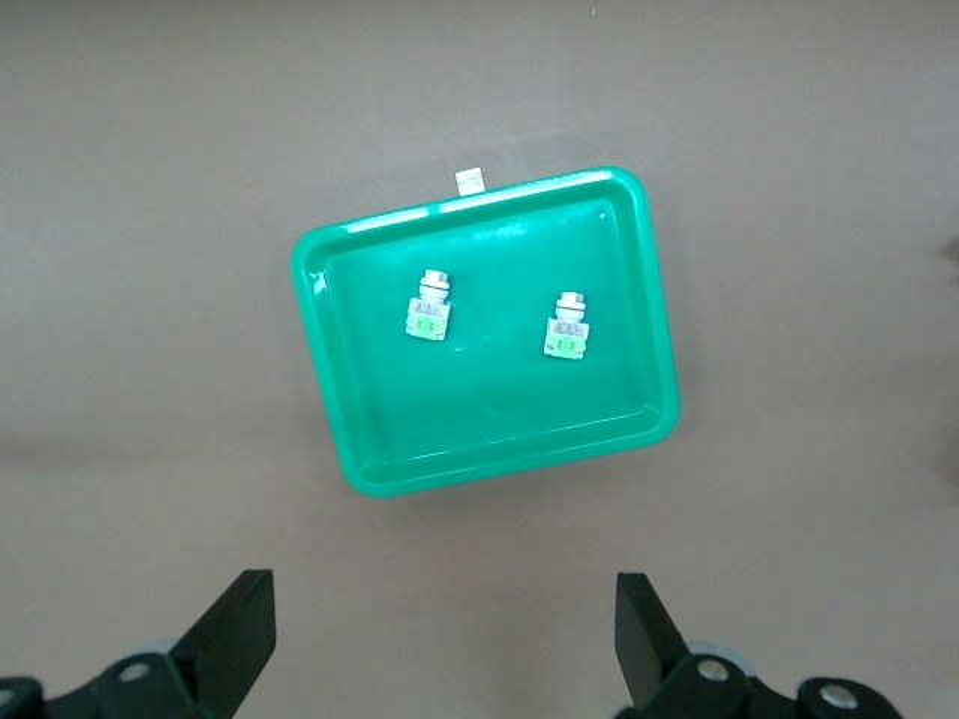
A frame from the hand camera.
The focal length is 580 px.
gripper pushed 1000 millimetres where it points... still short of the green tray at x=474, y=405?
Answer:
no
